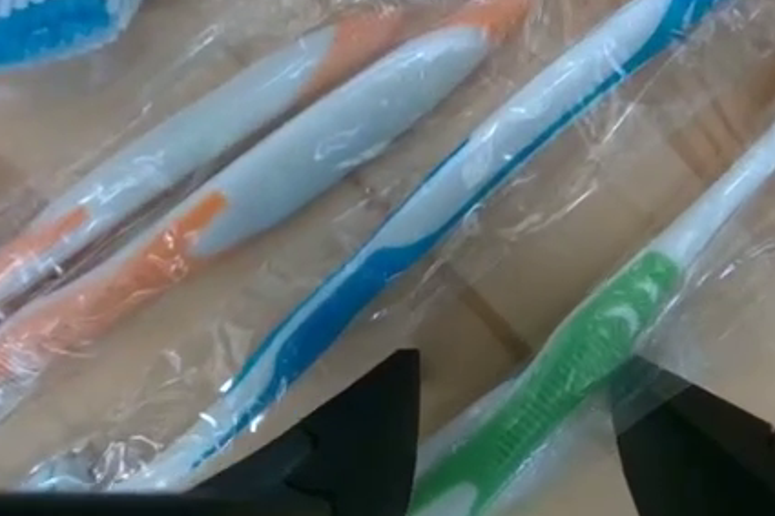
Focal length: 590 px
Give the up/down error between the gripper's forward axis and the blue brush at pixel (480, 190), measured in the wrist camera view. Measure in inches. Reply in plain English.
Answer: Offset is 1.3 inches up.
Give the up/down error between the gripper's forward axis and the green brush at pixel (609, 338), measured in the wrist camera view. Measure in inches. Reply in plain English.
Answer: Offset is 0.5 inches up.
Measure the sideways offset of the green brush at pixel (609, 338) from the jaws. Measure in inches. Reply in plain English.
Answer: I'd say 0.5 inches to the right.
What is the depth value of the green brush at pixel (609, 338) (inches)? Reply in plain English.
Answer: It's roughly 3.7 inches from the lens.
